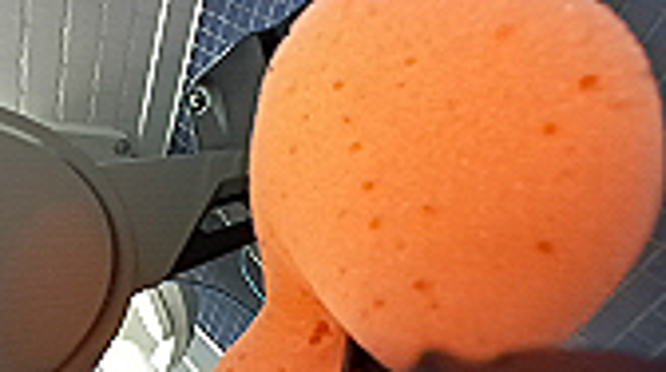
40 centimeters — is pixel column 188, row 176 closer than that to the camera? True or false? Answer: True
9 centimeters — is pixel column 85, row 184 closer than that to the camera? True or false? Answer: False
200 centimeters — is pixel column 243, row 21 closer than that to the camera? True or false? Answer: True
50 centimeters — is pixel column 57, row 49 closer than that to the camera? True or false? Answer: False
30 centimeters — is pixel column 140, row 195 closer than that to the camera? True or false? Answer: True
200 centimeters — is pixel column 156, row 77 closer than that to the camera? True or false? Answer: True
